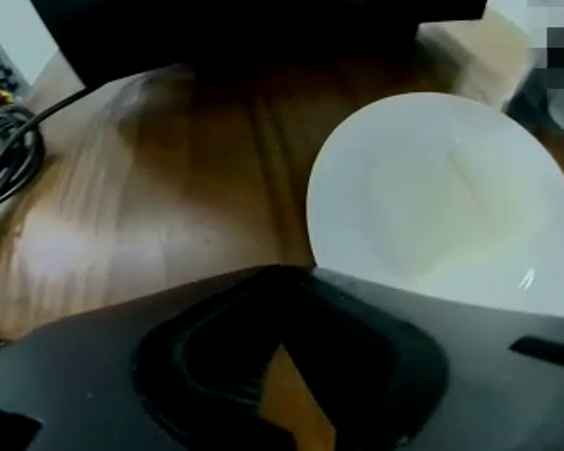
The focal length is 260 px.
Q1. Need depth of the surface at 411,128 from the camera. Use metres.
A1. 0.151 m.

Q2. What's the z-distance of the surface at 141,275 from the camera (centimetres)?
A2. 15.0 cm.

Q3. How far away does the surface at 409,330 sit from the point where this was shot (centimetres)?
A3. 6.3 cm.

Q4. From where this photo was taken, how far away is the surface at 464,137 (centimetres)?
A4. 14.8 cm.

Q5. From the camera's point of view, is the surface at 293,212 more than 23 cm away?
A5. No.

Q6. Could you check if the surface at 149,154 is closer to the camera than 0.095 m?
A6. No.

